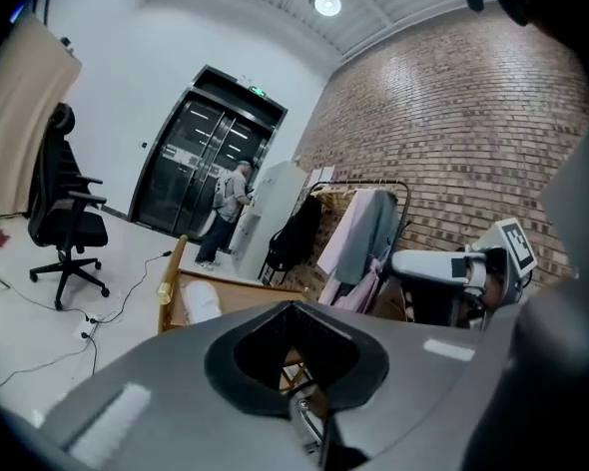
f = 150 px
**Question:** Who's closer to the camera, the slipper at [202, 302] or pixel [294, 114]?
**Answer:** The slipper at [202, 302]

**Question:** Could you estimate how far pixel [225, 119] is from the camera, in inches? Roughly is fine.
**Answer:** 88 inches

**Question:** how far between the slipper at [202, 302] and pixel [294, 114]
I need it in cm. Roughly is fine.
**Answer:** 363 centimeters

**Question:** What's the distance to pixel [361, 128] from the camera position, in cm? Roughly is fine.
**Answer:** 151 centimeters

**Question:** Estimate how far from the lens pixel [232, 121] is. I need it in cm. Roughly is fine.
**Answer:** 232 centimeters

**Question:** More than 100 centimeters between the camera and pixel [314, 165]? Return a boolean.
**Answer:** True

